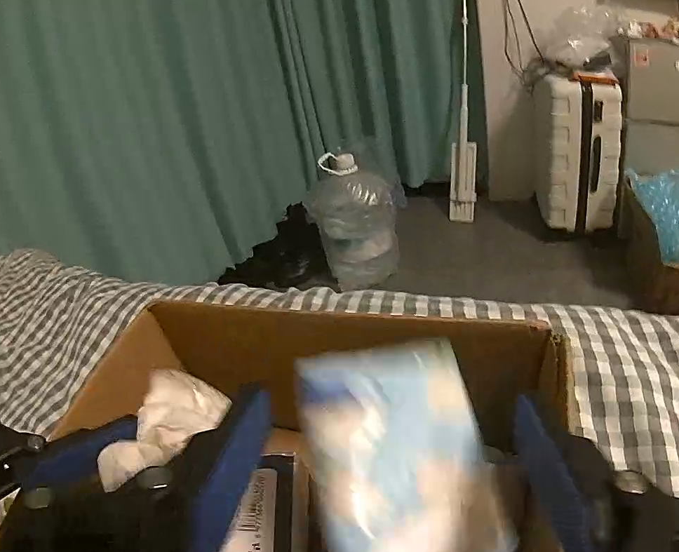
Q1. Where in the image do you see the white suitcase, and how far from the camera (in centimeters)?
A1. [577, 151], 126.8cm

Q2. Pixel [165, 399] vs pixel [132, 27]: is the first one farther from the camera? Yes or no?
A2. no

